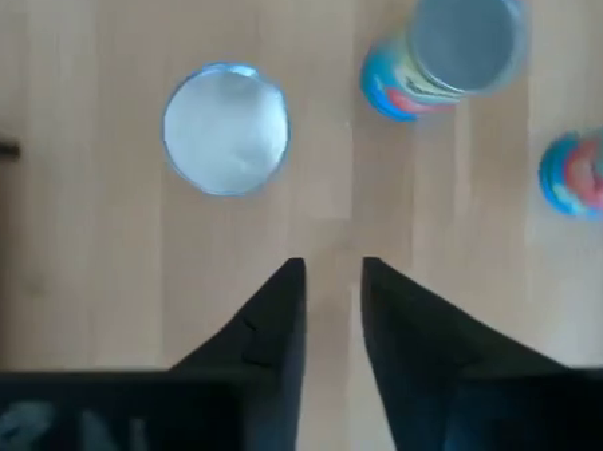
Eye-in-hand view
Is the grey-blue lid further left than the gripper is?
Nope.
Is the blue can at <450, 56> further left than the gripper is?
Nope.
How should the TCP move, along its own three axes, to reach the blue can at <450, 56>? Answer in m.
right by 0.077, up by 0.051 and forward by 0.155
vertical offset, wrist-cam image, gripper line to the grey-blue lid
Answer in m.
up by 0.066
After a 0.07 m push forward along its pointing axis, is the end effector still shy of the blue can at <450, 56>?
Yep.
